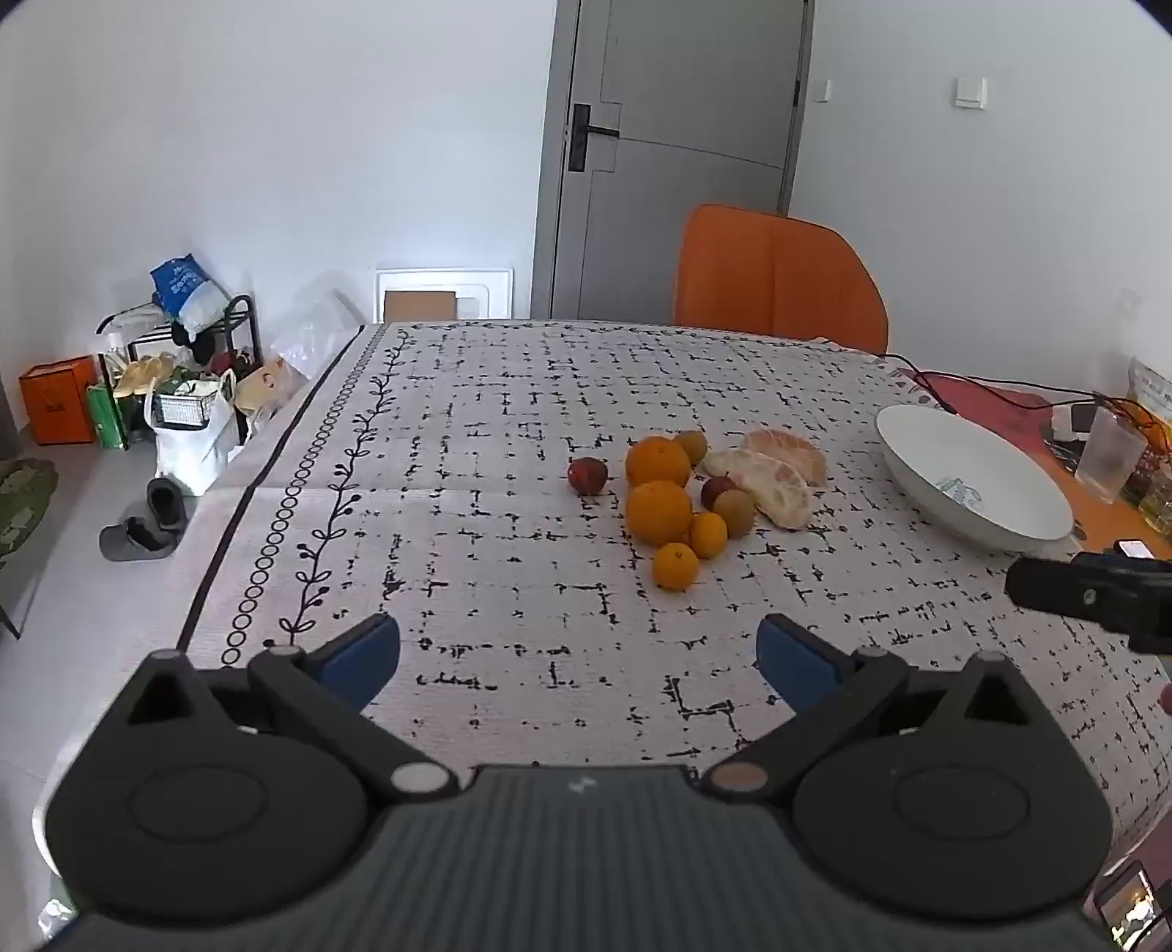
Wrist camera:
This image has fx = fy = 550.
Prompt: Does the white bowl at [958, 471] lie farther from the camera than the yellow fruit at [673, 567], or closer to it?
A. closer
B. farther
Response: B. farther

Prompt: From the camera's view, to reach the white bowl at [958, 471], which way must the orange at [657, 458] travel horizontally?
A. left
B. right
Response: B. right

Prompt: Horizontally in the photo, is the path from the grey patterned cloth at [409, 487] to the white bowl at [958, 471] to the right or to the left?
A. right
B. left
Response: A. right

